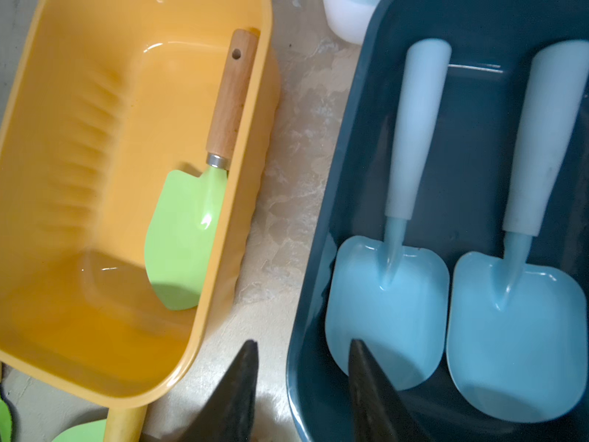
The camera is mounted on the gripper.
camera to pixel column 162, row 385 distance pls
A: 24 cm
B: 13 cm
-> B
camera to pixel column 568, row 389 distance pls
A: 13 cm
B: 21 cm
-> A
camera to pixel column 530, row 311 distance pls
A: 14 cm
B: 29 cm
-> A
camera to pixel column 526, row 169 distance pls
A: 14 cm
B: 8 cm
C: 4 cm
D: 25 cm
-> A
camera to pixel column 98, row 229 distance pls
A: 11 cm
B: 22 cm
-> B
